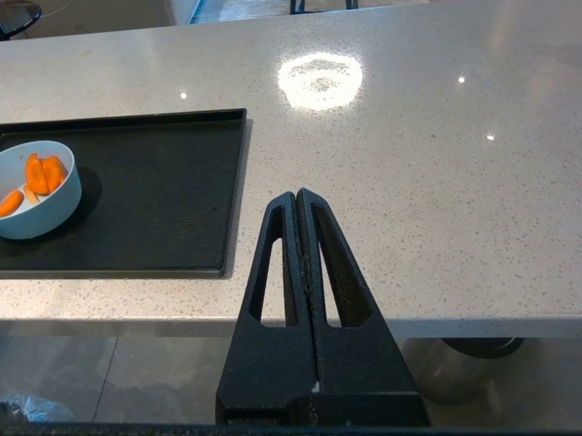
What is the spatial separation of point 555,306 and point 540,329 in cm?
2.2

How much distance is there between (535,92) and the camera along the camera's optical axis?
0.506 meters

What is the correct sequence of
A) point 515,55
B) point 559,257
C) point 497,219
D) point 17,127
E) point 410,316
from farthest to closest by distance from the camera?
point 515,55 → point 17,127 → point 497,219 → point 559,257 → point 410,316

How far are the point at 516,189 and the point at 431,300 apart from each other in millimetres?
164

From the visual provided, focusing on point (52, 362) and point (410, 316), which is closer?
point (410, 316)

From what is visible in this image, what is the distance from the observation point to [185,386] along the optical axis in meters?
1.076

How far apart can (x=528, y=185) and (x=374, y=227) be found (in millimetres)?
165

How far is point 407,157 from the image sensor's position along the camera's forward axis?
44.3 centimetres

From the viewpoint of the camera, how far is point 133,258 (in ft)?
1.208

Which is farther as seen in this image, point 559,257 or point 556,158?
point 556,158

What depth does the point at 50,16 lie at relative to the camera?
1.858 m

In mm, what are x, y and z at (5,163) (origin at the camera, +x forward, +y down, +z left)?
(424, -63, 328)

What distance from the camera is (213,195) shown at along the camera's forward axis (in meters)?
0.415

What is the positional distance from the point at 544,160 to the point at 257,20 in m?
0.524

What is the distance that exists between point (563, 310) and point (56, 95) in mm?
688

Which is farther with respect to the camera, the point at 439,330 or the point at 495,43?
the point at 495,43

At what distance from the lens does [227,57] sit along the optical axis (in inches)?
24.49

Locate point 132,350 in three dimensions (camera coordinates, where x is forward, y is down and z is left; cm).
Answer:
(114.7, 40.3, 48.2)

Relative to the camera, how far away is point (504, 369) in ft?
3.281

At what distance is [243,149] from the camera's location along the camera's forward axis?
1.524 feet

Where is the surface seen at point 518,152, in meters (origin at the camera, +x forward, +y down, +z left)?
(0.437, -0.070, -0.245)

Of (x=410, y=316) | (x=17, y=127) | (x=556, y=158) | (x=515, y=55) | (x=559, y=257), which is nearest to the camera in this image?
(x=410, y=316)

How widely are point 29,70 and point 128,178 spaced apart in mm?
392
